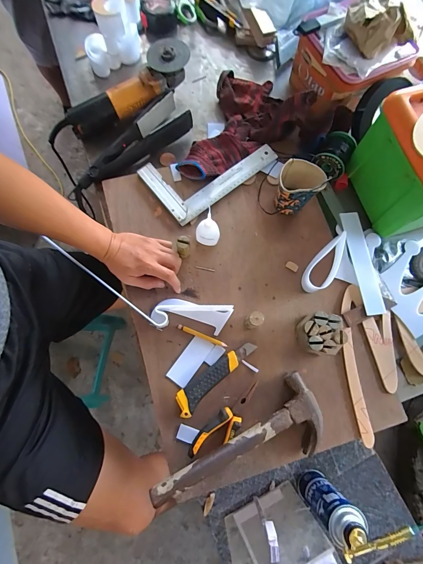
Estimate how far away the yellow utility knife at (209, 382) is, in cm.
50.4
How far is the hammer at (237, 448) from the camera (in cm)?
45.7
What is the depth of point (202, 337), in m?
0.52
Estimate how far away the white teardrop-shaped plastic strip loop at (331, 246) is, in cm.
56.5
